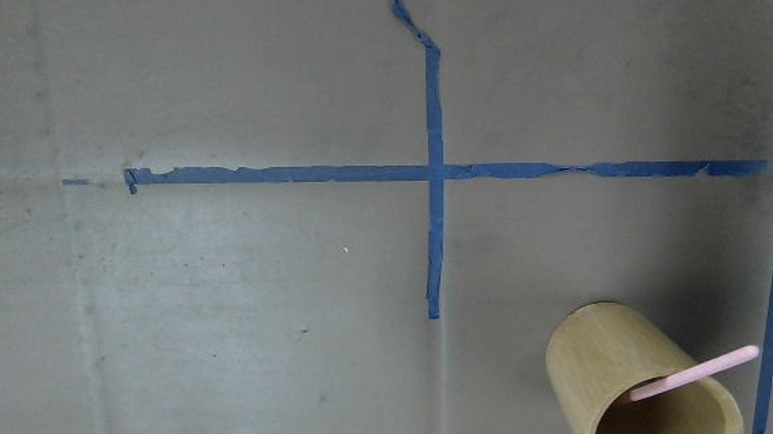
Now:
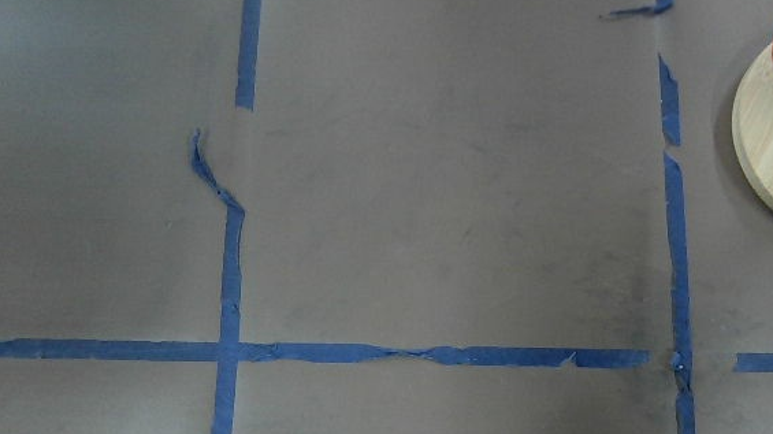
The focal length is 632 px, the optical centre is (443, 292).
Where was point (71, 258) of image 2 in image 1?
[301, 98]
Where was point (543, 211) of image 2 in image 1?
[694, 42]
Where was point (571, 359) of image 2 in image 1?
[704, 169]
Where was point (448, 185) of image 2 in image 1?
[612, 20]
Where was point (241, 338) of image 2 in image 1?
[445, 161]
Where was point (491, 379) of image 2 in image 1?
[641, 187]
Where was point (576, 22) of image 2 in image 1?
out of view
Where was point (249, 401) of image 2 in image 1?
[455, 210]
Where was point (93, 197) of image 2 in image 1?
[310, 43]
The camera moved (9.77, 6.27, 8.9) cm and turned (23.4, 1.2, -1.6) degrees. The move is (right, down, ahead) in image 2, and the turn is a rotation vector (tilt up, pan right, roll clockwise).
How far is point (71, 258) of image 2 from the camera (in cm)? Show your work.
In image 1: (301, 98)
Lens distortion: small
Without the rotation = (301, 98) rotated by (-23.4, -1.2, 1.6) degrees = (294, 358)
Disparity in x = 294 - 71 = 223 px
Pixels from centre = 294 - 443 = -149 px
Depth = (focal length * move right - pixels from centre * move ahead) / disparity = (632 * 9.77 - (-149) * 8.9) / 223 = (6174.64 - (-1326.1)) / 223 = 7500.74 / 223 = 33.6 cm
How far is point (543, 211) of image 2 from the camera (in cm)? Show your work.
In image 1: (694, 42)
Lens distortion: small
Without the rotation = (694, 42) rotated by (-23.4, -1.2, 1.6) degrees = (665, 319)
Disparity in x = 665 - 543 = 122 px
Pixels from centre = 665 - 443 = 222 px
Depth = (focal length * move right - pixels from centre * move ahead) / disparity = (632 * 9.77 - 222 * 8.9) / 122 = (6174.64 - 1975.8) / 122 = 4198.84 / 122 = 34.4 cm
